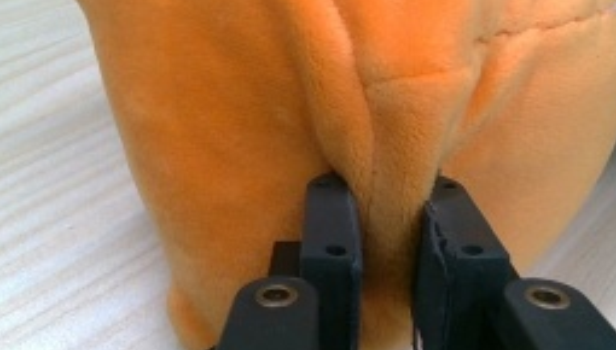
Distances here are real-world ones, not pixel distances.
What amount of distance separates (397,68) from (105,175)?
4.77 inches

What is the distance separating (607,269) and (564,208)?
0.211 ft

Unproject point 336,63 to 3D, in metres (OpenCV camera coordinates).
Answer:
(0.005, -0.018, 0.088)

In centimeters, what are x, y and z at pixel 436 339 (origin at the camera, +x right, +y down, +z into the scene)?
(2.0, 2.5, 7.8)

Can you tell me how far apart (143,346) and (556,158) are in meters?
0.112

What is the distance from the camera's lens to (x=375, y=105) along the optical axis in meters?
0.082

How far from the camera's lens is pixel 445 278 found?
0.244 ft

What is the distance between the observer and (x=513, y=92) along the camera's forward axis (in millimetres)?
107

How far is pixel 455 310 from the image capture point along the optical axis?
7.4 centimetres

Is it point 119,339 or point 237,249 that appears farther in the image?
point 119,339

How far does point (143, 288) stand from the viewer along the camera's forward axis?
14.9 cm

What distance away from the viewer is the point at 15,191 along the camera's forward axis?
0.167 metres

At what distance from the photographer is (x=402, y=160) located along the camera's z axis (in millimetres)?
85

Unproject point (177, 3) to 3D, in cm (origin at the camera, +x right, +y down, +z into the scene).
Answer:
(-2.1, -2.8, 8.9)

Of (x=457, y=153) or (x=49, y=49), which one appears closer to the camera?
(x=457, y=153)

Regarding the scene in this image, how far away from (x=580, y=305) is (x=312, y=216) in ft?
0.132

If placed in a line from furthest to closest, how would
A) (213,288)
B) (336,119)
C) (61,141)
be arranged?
(61,141) → (213,288) → (336,119)

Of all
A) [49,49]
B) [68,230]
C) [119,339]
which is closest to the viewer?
[119,339]

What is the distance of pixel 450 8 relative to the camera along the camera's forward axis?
3.63 inches

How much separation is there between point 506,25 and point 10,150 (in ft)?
0.517

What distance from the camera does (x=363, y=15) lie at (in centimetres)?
9.3

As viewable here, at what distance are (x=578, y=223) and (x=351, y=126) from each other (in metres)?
0.130

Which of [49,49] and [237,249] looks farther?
[49,49]
